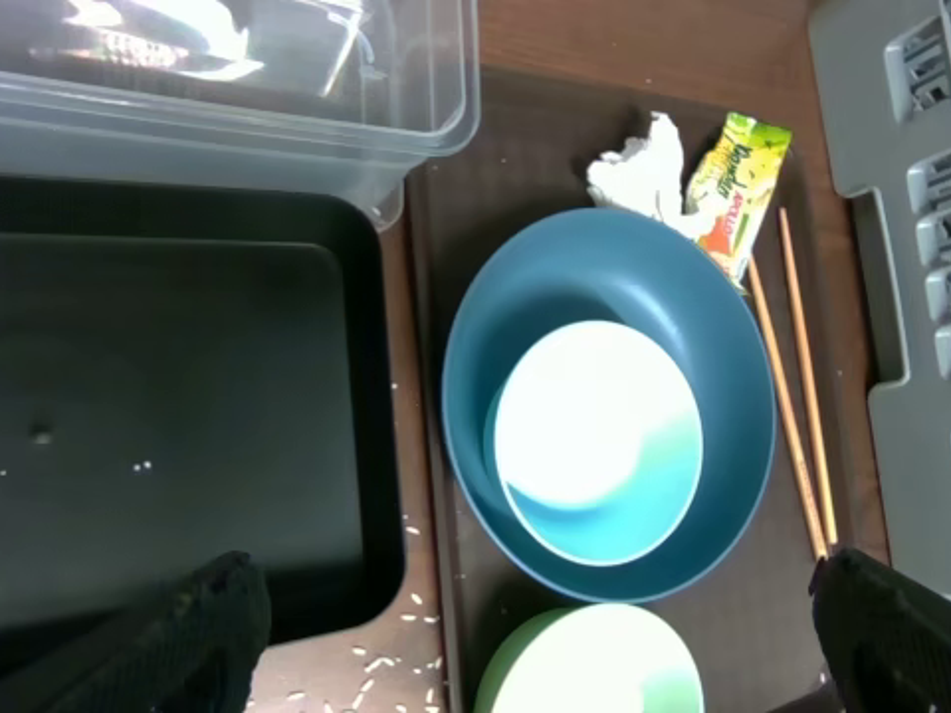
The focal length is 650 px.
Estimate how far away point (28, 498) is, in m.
0.250
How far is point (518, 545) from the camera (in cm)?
29.9
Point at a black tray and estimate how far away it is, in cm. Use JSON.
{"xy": [147, 395], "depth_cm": 27.3}
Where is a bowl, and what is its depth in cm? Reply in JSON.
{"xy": [597, 264], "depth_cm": 36.9}
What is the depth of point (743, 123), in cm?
44.1
